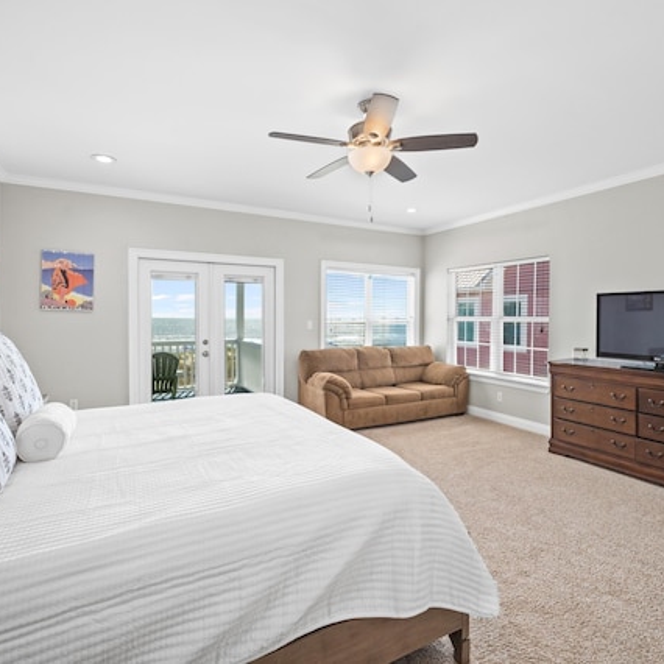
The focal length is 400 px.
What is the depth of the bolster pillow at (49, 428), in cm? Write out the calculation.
Endpoints: (16, 432), (74, 432)
True size: about 23.0 cm
Apparent size = 74 - 16 = 58 px
Distance = focal length * true size / apparent size = 400 * 23.0 / 58 = 158.6 cm
